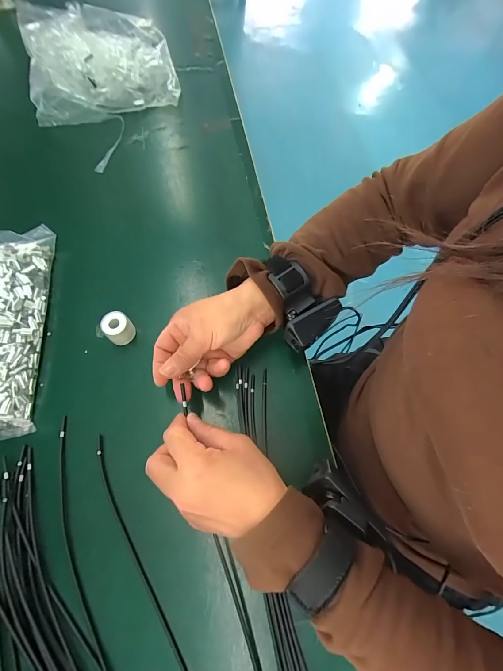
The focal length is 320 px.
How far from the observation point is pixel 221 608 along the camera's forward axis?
297mm

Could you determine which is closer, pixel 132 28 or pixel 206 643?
pixel 206 643

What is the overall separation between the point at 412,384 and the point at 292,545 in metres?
0.14

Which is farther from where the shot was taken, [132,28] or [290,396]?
[132,28]

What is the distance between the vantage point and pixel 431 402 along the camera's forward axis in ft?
0.67

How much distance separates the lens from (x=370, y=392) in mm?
343

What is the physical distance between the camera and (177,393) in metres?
0.30

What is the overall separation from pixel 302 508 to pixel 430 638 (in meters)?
0.10

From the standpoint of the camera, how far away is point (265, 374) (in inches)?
14.27

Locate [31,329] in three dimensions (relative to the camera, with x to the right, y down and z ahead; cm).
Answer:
(-24.9, -0.7, 36.4)

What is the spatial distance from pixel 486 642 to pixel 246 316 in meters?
0.29

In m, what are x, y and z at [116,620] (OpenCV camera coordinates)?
(-0.123, 0.261, 0.299)

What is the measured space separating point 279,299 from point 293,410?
5.26 inches

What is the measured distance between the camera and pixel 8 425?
13.09 inches

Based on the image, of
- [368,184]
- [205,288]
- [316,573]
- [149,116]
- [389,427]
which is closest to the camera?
[316,573]

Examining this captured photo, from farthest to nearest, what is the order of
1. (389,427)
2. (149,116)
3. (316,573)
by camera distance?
(149,116), (389,427), (316,573)

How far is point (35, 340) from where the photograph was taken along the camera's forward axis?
36.7 centimetres

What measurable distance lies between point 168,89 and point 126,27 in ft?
0.52

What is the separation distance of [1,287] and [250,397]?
312mm

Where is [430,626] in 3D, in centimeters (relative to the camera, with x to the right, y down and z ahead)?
(11.4, 18.5, 20.5)

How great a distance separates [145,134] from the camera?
20.09 inches

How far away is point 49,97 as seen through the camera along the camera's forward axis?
1.613 ft
